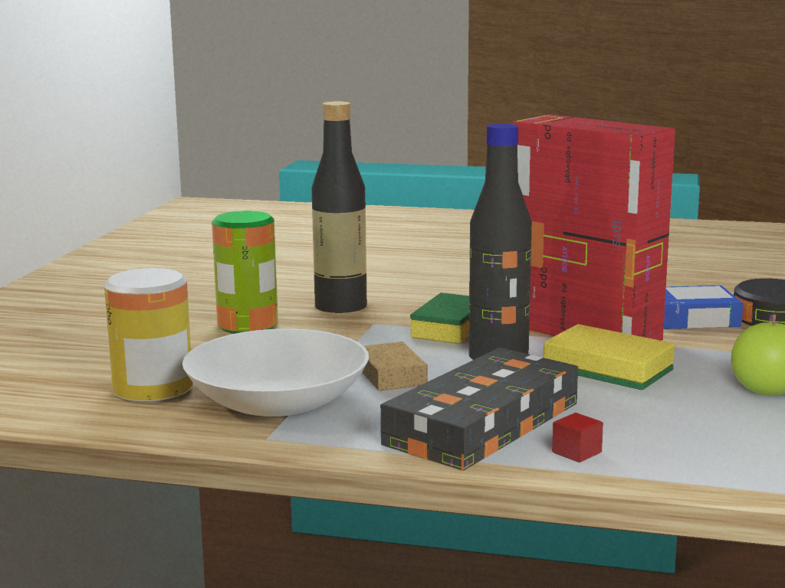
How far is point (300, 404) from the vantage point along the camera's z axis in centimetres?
103.0

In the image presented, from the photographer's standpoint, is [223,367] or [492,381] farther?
[223,367]

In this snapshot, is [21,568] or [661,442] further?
[21,568]

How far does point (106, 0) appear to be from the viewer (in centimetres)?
168.9

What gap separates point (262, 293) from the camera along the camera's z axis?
1.277 meters

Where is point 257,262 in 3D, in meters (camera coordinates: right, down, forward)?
(-0.142, -0.033, 1.264)

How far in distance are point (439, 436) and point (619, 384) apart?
24.5cm

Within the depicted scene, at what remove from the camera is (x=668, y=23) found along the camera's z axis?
5.362 metres

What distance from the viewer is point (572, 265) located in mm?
1232

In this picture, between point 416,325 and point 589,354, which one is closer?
point 589,354

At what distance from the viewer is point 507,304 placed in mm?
1168

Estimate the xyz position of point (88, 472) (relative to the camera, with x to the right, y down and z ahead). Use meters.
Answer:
(-0.256, 0.150, 1.016)

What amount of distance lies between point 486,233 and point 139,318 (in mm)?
334

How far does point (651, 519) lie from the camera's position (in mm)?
908

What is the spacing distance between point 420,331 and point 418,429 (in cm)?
29.7

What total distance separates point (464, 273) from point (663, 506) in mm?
643

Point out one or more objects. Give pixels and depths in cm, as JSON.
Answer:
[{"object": "bottle", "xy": [339, 219], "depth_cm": 132.5}, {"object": "can", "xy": [148, 334], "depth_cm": 107.6}]

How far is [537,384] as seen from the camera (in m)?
1.029
